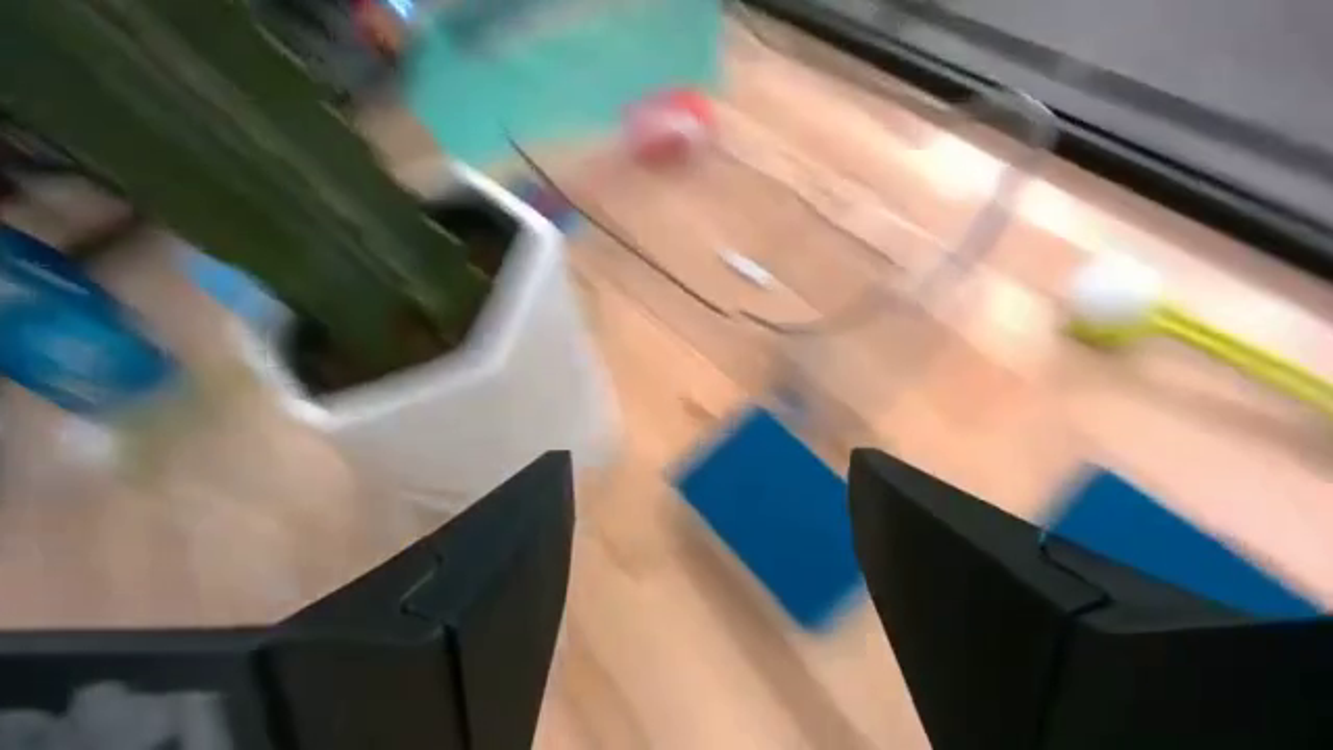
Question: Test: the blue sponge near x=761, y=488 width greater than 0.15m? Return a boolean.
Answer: False

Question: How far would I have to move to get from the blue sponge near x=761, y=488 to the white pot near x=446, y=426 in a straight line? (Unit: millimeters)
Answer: ~153mm

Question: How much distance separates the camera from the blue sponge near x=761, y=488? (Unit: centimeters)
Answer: ~33.6cm

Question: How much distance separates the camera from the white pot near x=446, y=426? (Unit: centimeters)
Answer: ~28.3cm

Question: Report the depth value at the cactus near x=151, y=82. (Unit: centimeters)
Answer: ~18.5cm

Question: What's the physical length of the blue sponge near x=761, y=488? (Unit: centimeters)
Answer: ~10.0cm

